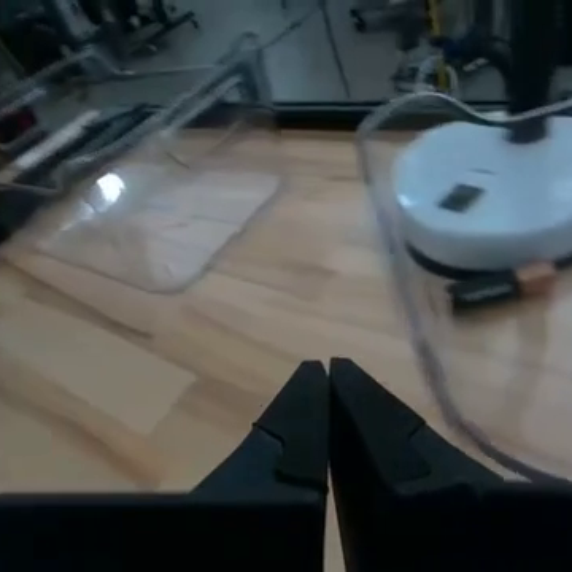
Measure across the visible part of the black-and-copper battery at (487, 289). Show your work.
Actual span ≈ 4.9 cm
Edge pixels: (450, 297), (555, 275)
Span in the image = √((555 − 450)² + (297 − 275)²) = 107 px
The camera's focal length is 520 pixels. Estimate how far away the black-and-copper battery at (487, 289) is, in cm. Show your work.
Depth = focal length × actual span ÷ span in the image = 520 × 4.9 ÷ 107 = 23.8 cm
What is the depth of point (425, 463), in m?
0.062
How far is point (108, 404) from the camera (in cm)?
28.5
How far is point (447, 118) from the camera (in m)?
0.373
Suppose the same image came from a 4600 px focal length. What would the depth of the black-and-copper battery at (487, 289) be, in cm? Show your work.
Depth = focal length × actual span ÷ span in the image = 4600 × 4.9 ÷ 107 = 210.7 cm
